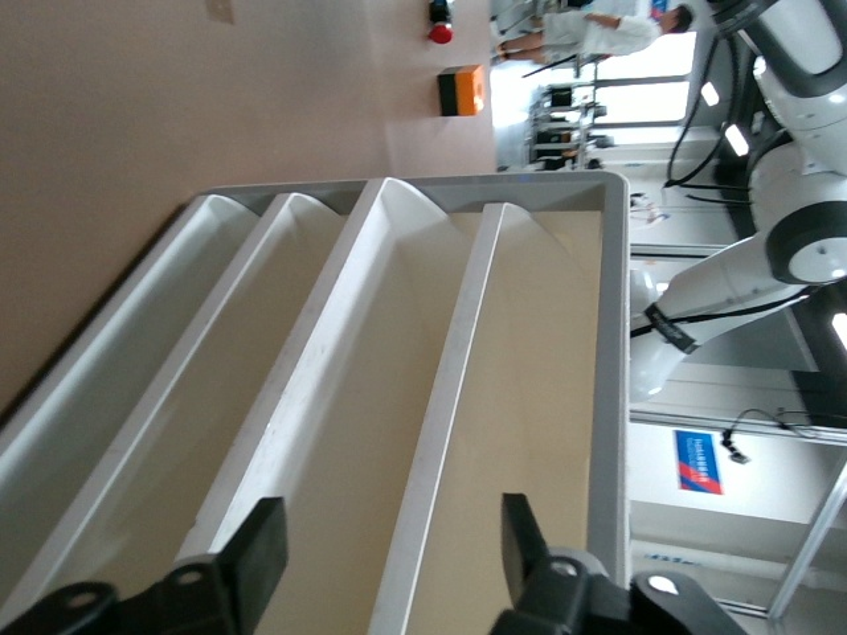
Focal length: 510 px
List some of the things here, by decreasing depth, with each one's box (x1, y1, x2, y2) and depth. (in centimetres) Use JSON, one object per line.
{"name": "orange and black box", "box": [438, 65, 484, 116], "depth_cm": 87.7}
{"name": "gray divided bin", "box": [3, 172, 629, 634], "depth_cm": 26.9}

